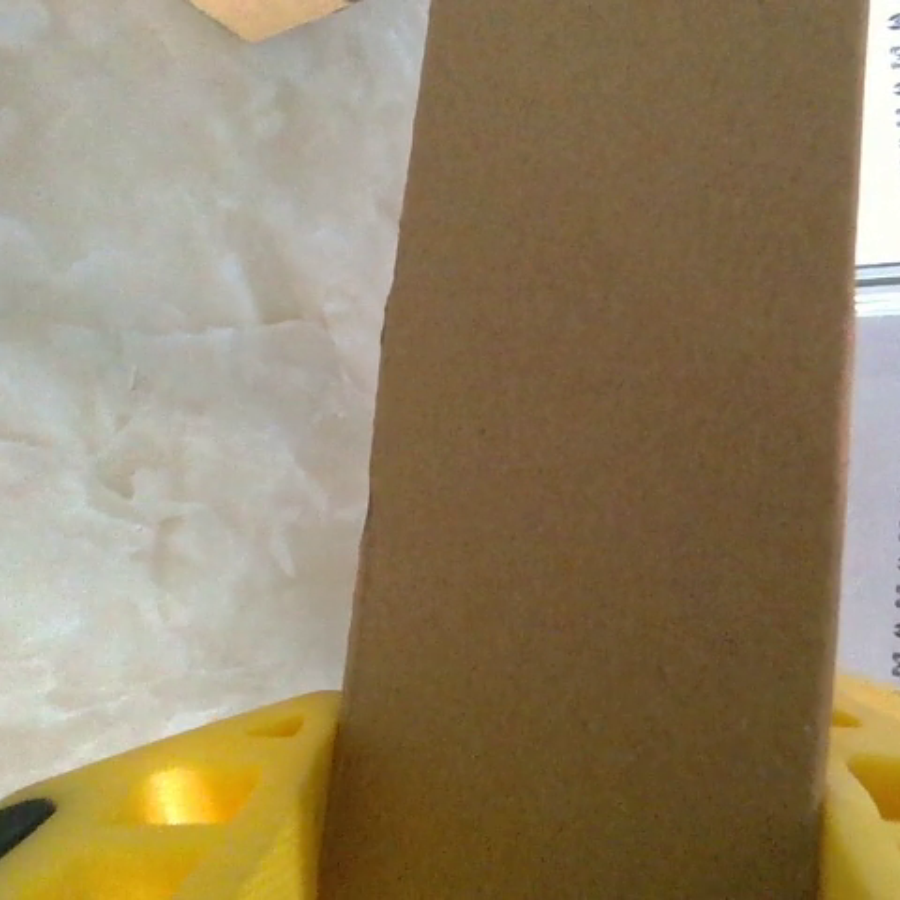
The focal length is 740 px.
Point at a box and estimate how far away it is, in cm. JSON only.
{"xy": [623, 467], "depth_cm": 6.7}
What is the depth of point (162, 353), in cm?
22.3
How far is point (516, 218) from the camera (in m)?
0.072
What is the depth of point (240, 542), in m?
0.251
